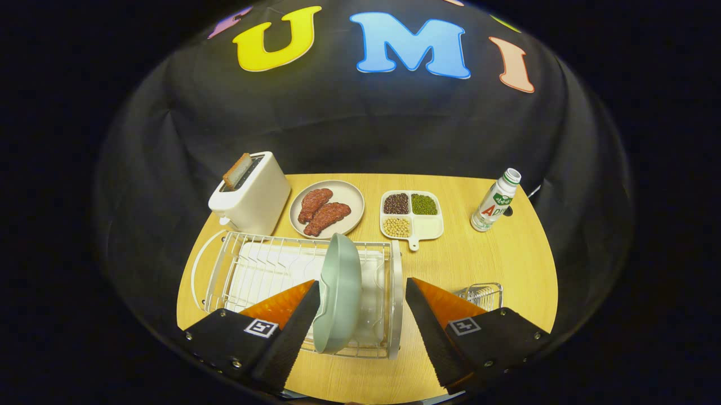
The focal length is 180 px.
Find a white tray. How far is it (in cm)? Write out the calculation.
Pixel: (414, 219)
Endpoints: (379, 220), (443, 220)
Span in pixels = 443 - 379 = 64 px
Real span ≈ 15.8 cm
Distance from the camera = focal length × real span / span in pixels = 180 × 15.8 / 64 = 44.4 cm
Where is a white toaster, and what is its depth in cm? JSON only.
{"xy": [253, 197], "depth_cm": 35.8}
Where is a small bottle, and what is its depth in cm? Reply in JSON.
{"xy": [495, 201], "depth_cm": 32.3}
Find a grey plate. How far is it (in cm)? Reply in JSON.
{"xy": [346, 194], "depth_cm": 51.2}
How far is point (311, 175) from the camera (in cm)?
61.3
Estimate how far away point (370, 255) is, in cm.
37.7
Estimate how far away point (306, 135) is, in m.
0.557
